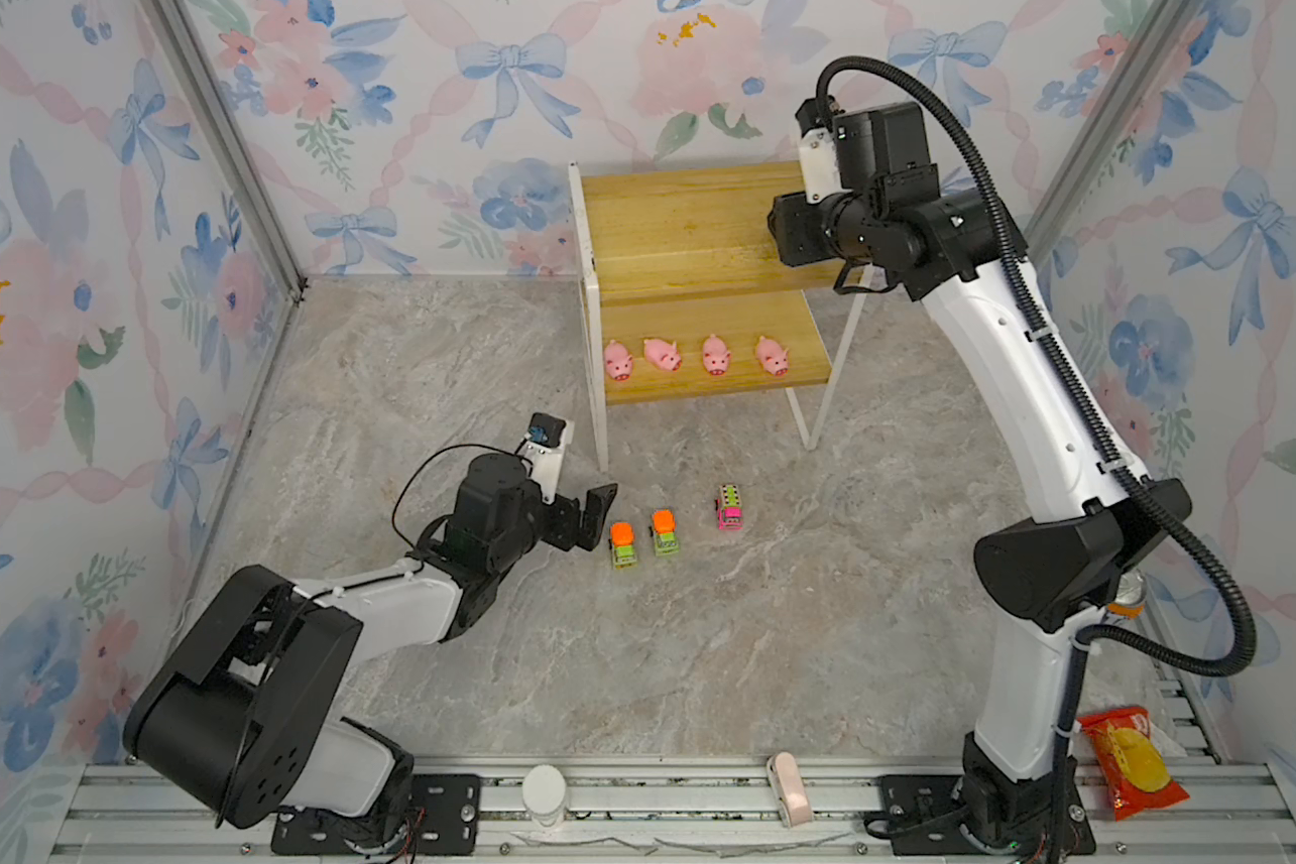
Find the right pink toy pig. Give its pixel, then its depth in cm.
(772, 356), 89.7 cm
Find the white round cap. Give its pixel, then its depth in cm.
(545, 788), 70.6 cm
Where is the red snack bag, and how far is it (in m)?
(1139, 778), 0.758 m
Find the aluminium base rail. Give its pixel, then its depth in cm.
(1125, 845), 74.0 cm
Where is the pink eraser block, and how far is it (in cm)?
(786, 767), 75.6 cm
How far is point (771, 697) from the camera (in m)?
0.833
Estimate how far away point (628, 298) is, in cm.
75.7
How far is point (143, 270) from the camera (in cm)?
87.5
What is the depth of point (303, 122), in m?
1.038
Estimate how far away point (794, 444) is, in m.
1.036
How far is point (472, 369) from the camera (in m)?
1.114
